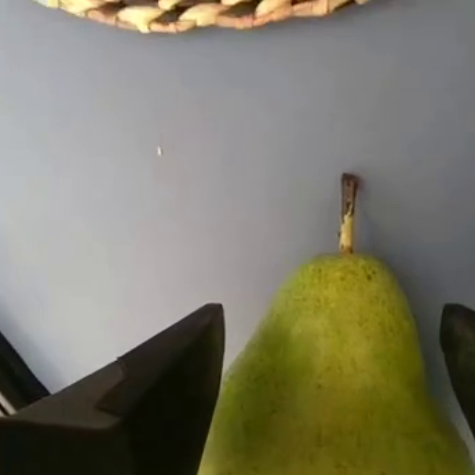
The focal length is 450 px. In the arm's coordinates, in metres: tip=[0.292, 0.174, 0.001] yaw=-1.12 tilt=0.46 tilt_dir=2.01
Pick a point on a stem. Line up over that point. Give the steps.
Stem: at (347, 207)
Spot straight below the gripper: (335, 329)
Error right in the image: about -0.002 m
Error up in the image: about 0.029 m
Image right, in the arm's axes = (cos(yaw), sin(yaw)) = (cos(-1.12), sin(-1.12)) = (0.436, -0.900)
Image up, in the arm's axes = (-sin(yaw), cos(yaw)) = (0.900, 0.436)
Move = error right * image right + error up * image up = -0.002 * (0.436, -0.900) + 0.029 * (0.900, 0.436) = (0.025, 0.014) m
New position = tip + move = (0.292, 0.174) + (0.025, 0.014) = (0.317, 0.188) m
Distance to move = sqrt(0.025^2 + 0.014^2) = 0.029 m
Already lined up (within 0.02 m)? 0.029 >= 0.02, so no
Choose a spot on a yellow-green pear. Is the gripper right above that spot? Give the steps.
Yellow-green pear: at (340, 372)
Spot straight below the gripper: (335, 329)
Error right in the image: about 0.009 m
Error up in the image: about 0.003 m
Image right, in the arm's axes = (cos(yaw), sin(yaw)) = (cos(-1.12), sin(-1.12)) = (0.436, -0.900)
Image up, in the arm's axes = (-sin(yaw), cos(yaw)) = (0.900, 0.436)
Move = error right * image right + error up * image up = 0.009 * (0.436, -0.900) + 0.003 * (0.900, 0.436) = (0.007, -0.007) m
New position = tip + move = (0.292, 0.174) + (0.007, -0.007) = (0.299, 0.167) m
Distance to move = sqrt(0.007^2 + (-0.007)^2) = 0.010 m
Lined up (within 0.02 m)? 0.010 < 0.02, so yes
